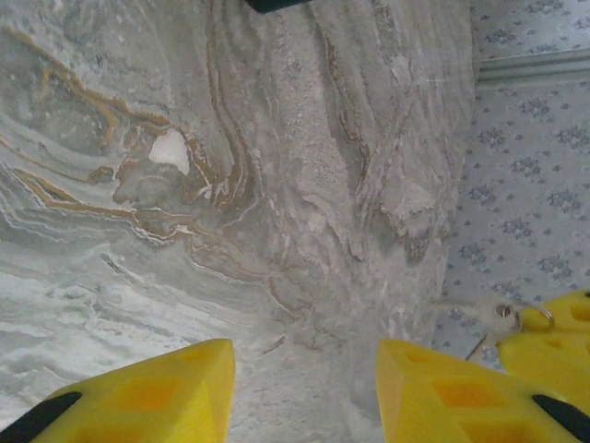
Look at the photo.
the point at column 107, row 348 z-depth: 150 millimetres.
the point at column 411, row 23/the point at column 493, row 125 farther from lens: The point at column 493, row 125.
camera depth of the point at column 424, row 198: 484 millimetres.
